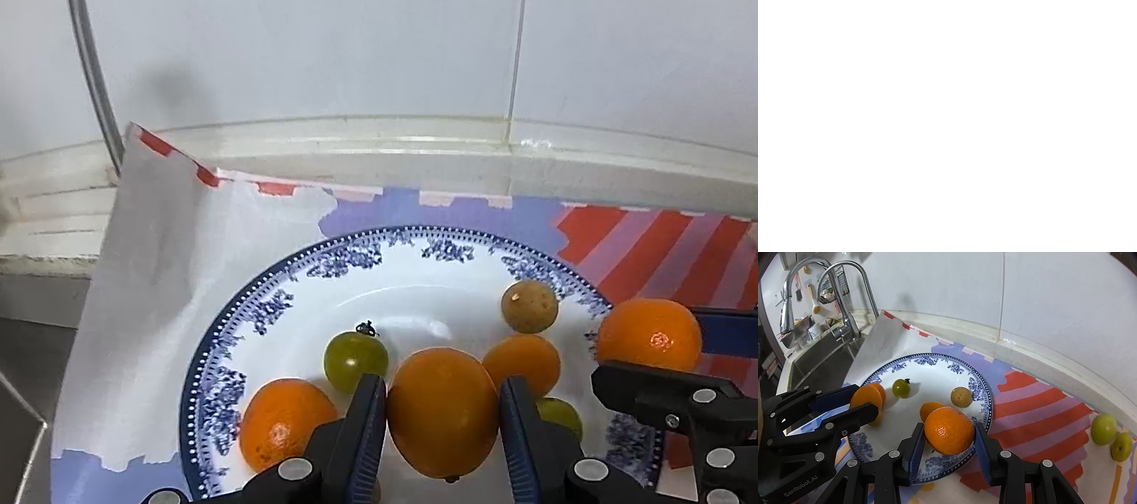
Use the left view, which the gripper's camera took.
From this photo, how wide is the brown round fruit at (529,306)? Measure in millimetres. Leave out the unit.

28

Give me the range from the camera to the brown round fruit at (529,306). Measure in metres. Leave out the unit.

0.214

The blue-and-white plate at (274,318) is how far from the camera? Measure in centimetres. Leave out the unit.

21.5

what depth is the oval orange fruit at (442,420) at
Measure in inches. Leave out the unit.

4.1

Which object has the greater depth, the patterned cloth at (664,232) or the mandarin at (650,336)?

patterned cloth

